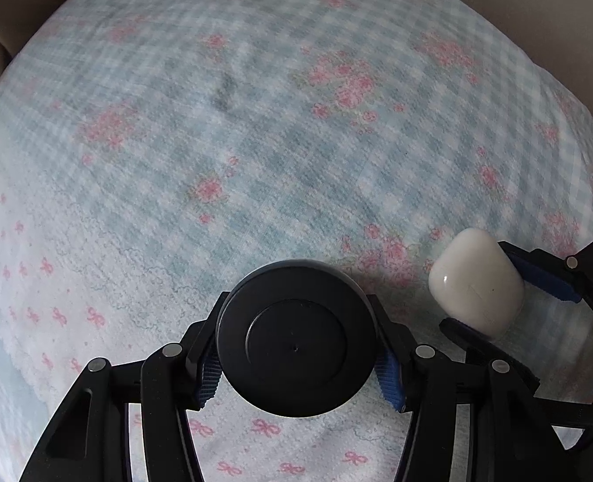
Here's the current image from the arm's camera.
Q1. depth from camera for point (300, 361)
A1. about 74 millimetres

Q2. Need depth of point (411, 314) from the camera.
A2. about 130 millimetres

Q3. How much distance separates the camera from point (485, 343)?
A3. about 93 millimetres

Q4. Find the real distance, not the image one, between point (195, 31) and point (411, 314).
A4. about 238 millimetres

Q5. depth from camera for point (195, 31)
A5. about 147 millimetres

